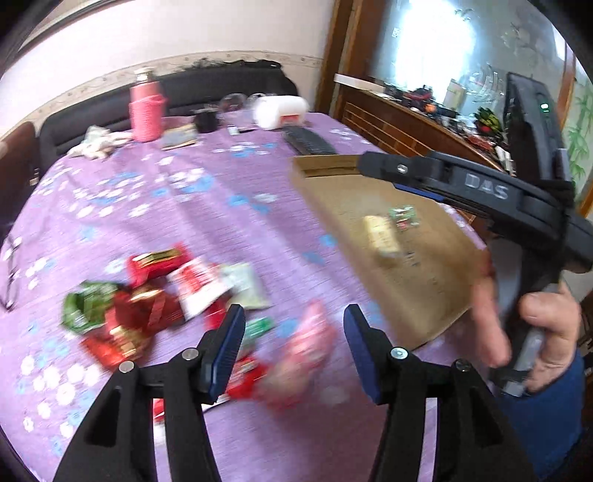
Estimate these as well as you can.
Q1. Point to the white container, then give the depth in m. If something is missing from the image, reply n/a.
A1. (x=282, y=109), 0.452 m

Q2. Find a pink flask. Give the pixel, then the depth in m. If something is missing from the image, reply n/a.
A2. (x=146, y=108), 0.358 m

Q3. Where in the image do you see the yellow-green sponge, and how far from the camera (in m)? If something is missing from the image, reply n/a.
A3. n/a

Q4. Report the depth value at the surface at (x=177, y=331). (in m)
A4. ~0.173 m

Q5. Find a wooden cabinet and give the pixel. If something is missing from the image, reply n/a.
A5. (x=408, y=126)

